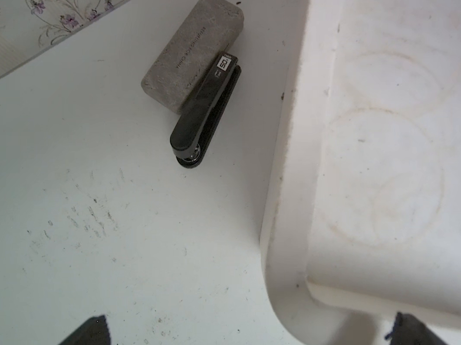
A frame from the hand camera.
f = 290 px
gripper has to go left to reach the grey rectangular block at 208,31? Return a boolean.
true
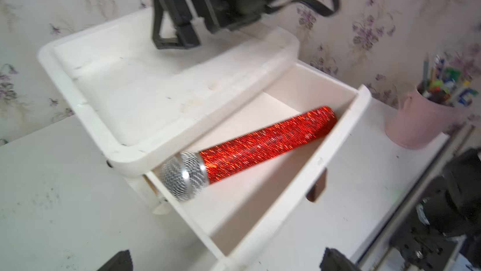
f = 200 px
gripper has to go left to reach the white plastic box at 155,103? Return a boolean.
true
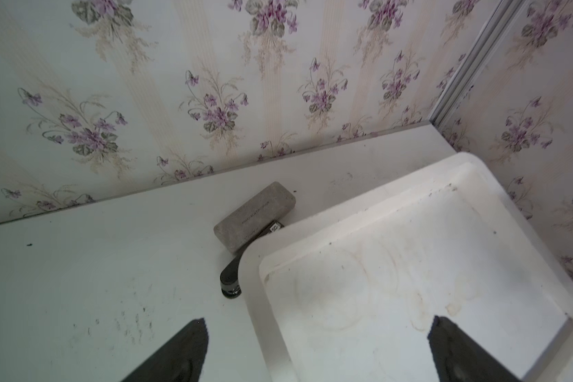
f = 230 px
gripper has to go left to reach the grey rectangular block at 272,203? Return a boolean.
true
